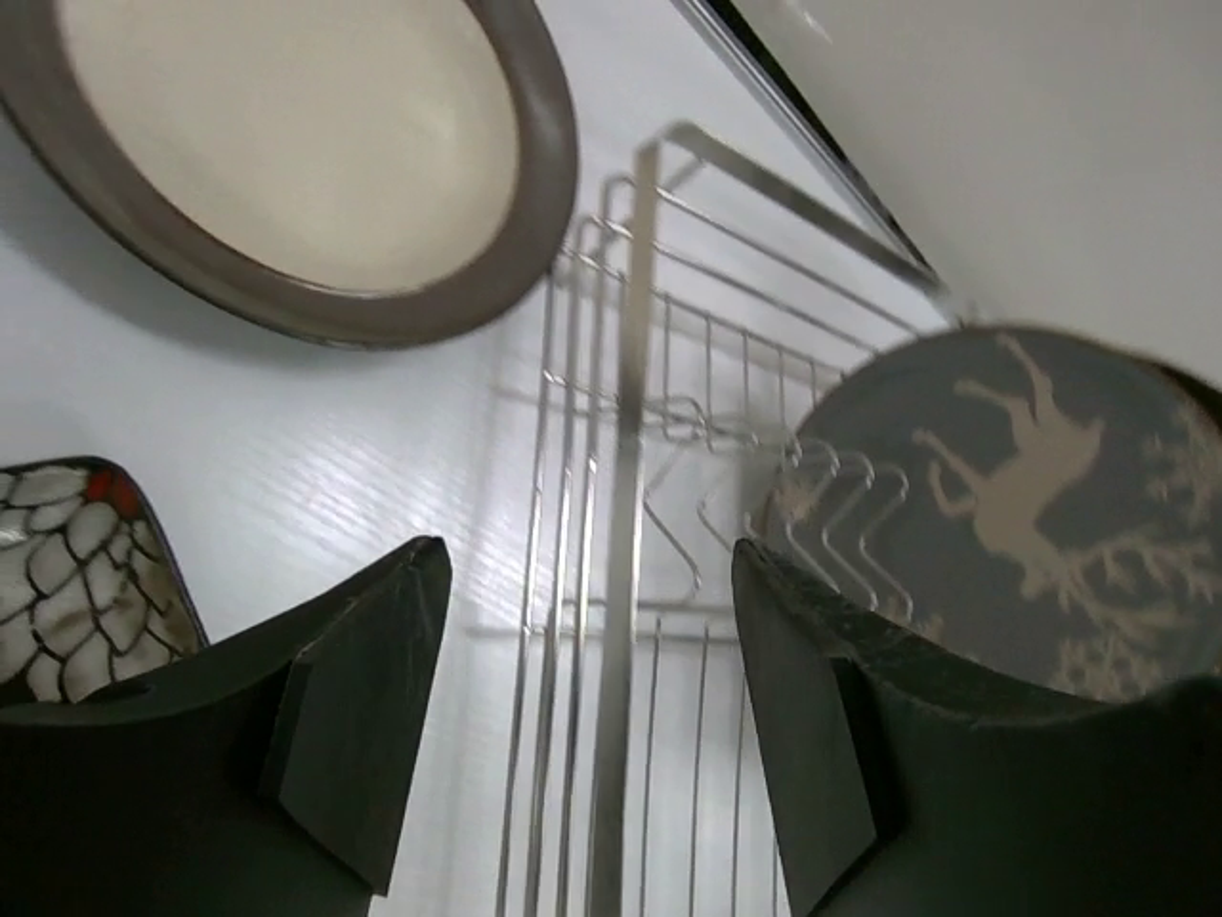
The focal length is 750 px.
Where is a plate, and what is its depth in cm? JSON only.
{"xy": [350, 170], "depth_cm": 30.8}
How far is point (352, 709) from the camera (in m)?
0.097
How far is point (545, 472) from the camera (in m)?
0.349
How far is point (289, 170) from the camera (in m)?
0.292
